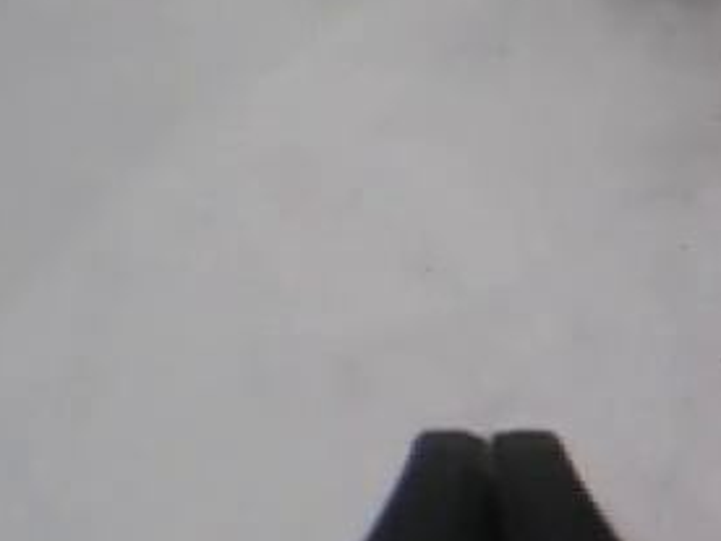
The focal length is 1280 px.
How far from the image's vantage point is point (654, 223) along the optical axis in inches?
8.74

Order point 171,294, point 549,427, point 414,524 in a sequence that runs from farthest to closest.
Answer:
1. point 171,294
2. point 549,427
3. point 414,524

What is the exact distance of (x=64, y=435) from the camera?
0.232 m

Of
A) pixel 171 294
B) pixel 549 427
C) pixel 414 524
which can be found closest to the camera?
pixel 414 524

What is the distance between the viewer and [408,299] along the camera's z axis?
0.746 ft

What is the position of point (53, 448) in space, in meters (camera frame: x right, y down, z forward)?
(-0.052, 0.030, 0.231)

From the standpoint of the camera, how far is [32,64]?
0.874 feet

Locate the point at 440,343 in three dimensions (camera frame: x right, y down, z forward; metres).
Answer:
(0.014, 0.013, 0.223)

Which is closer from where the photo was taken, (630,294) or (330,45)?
(630,294)

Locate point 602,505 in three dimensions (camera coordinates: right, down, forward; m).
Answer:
(0.039, 0.038, 0.206)

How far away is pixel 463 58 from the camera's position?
0.244 metres

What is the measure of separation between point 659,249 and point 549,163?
2.6 centimetres

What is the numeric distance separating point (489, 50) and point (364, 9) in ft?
0.092

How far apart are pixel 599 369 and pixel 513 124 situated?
0.051 meters

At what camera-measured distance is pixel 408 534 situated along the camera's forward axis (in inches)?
3.80

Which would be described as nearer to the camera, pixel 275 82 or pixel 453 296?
pixel 453 296

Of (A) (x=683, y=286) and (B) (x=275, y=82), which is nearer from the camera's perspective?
(A) (x=683, y=286)

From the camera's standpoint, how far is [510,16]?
0.246 meters

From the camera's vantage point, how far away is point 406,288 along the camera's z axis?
0.748 feet

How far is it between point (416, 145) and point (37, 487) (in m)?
0.089

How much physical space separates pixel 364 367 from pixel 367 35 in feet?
0.225

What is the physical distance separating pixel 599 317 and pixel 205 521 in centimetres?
7.4

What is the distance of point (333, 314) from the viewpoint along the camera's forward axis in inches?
9.03
